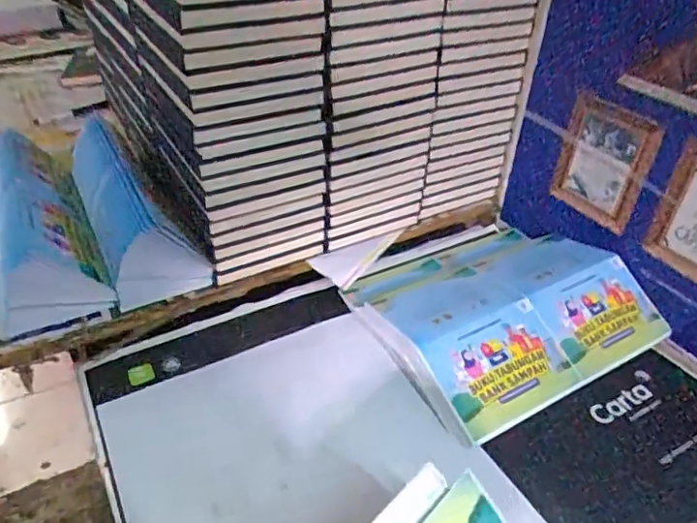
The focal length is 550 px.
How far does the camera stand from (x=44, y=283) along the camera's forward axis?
0.59 metres

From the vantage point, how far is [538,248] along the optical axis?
0.79 m

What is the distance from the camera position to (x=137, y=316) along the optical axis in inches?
25.42

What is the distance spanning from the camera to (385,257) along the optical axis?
0.81 meters

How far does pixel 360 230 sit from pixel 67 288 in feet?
1.22

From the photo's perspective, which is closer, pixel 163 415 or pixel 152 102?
pixel 163 415

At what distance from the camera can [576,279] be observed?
69.3 cm

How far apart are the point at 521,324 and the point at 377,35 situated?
0.38 m

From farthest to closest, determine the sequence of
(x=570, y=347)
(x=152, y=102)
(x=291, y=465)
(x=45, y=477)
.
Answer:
(x=45, y=477)
(x=152, y=102)
(x=570, y=347)
(x=291, y=465)

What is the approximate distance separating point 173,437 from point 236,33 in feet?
1.34

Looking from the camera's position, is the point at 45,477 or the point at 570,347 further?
the point at 45,477

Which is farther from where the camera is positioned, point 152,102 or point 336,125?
point 152,102

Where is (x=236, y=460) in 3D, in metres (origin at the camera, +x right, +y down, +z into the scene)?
(-0.111, 0.198, 0.552)

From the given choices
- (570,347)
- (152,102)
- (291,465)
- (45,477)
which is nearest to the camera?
(291,465)

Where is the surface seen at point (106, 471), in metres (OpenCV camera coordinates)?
(-0.234, 0.203, 0.536)

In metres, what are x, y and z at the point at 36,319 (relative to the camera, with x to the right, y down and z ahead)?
(-0.349, 0.064, 0.618)

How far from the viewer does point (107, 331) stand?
633mm

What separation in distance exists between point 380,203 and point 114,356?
1.282 ft

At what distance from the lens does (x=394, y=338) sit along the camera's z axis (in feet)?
2.01

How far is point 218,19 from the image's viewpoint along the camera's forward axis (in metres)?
0.54

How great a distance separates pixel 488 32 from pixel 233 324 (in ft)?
1.70

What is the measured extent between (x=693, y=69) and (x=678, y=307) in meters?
0.28

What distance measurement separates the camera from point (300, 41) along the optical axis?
23.12 inches
